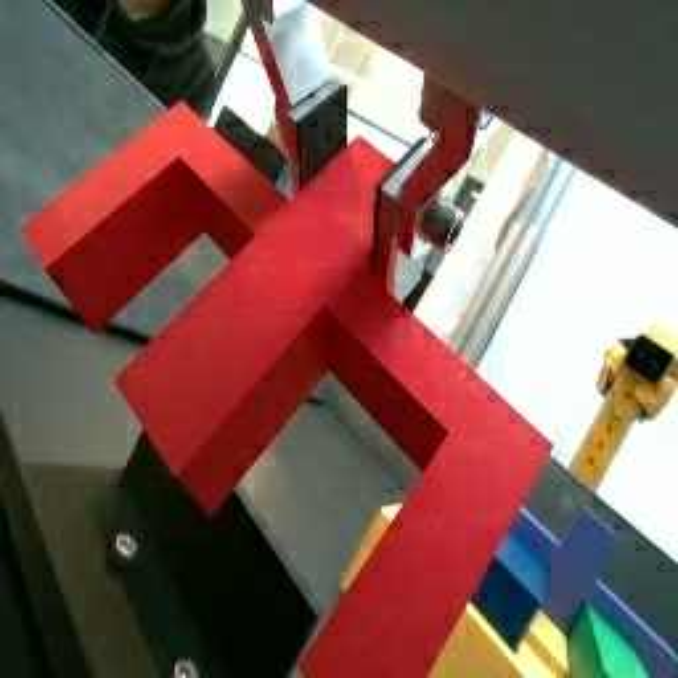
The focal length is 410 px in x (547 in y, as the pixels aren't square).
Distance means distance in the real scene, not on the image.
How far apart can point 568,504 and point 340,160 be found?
1.632 ft

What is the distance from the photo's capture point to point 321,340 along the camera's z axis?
0.407ft

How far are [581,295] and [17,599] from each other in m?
0.68

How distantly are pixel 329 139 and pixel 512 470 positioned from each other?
9.7 cm

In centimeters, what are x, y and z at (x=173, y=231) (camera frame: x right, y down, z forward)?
(-5.9, -3.0, 15.5)

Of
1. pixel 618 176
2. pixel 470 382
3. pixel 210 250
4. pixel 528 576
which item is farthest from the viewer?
pixel 210 250

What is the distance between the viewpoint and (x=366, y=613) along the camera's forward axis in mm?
84

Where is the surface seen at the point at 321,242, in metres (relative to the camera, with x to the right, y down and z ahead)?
(-0.003, -0.022, 0.124)

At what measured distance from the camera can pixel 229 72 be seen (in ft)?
11.63

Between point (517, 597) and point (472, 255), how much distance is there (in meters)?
0.50

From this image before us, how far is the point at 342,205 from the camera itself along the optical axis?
0.13m

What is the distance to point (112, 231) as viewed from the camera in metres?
0.14

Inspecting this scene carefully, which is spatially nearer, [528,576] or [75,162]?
[528,576]

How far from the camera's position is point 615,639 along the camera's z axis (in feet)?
0.98

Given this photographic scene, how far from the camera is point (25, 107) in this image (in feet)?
1.01

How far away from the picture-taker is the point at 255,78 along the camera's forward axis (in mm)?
3596

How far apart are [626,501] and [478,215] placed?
1.242ft

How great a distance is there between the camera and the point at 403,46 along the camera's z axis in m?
0.08

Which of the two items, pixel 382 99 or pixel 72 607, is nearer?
pixel 72 607

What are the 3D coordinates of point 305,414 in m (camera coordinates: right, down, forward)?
(-0.034, 0.076, 0.553)

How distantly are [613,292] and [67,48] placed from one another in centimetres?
68.8

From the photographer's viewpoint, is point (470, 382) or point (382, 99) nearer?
point (470, 382)

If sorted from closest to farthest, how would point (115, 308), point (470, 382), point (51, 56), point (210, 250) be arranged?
point (470, 382), point (115, 308), point (51, 56), point (210, 250)
